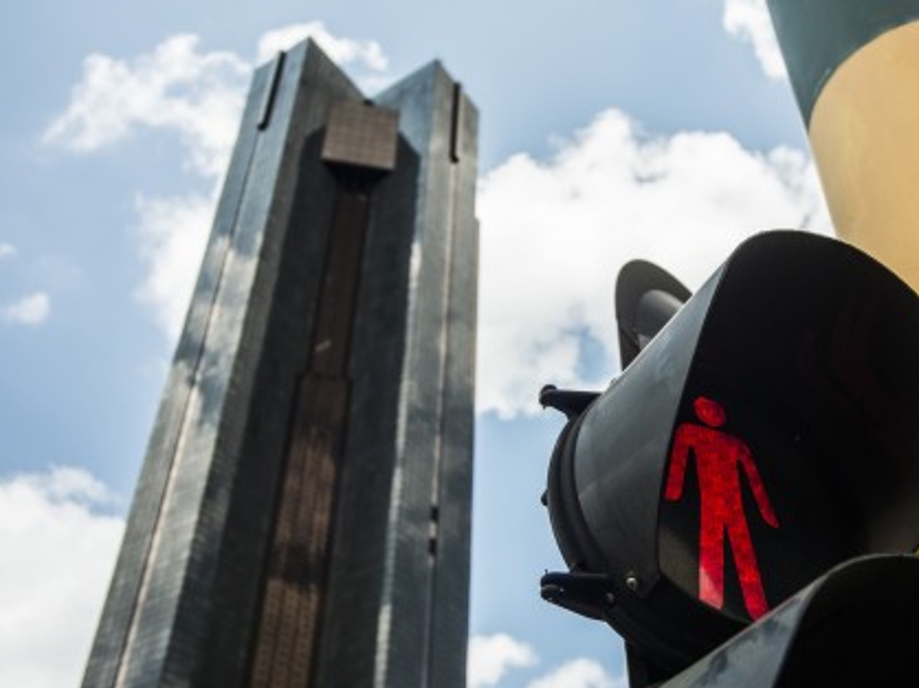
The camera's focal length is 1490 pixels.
will need to grip the red pedestrian figure icon, how wide is it
Answer: 7.4 centimetres.
How far does the camera sit from the red pedestrian figure icon?
Answer: 109.3 centimetres.
The red pedestrian figure icon, length end to end?
Answer: 16.6 centimetres.
Looking at this photo, what's the depth of the black traffic light housing at pixel (792,416)?
Answer: 116.9 centimetres.
